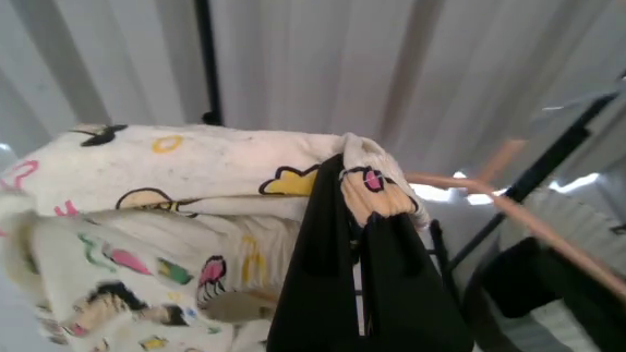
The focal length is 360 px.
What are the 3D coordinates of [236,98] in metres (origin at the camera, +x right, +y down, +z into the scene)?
(-0.250, -0.251, 1.156)

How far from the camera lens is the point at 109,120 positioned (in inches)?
46.34

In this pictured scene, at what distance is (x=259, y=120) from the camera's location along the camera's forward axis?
1.24 m

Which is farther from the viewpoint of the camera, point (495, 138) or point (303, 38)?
point (495, 138)

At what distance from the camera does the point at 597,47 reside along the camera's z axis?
1.03 metres

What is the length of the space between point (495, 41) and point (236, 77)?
760 mm

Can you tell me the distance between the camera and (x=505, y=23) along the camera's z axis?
93.5cm

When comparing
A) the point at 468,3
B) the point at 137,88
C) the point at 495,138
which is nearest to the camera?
the point at 468,3

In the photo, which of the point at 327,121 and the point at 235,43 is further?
the point at 327,121

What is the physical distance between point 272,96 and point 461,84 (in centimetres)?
60.6

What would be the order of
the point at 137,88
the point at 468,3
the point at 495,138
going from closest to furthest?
the point at 468,3 → the point at 137,88 → the point at 495,138

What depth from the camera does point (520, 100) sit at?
1.18 meters

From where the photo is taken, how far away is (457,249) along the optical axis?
1.28 meters

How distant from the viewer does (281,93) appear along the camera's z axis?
3.733 ft

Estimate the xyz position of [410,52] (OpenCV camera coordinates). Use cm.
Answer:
(28.4, -35.9, 102.9)

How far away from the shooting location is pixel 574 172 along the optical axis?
5.172ft

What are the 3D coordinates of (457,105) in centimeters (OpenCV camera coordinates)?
(48.4, -23.7, 118.3)

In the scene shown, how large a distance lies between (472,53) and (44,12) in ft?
3.77

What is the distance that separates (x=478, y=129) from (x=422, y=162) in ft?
0.81

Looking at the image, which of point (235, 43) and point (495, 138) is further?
point (495, 138)

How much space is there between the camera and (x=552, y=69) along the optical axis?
3.550 ft

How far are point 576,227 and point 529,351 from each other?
0.36 metres

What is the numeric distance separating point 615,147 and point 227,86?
5.134 ft
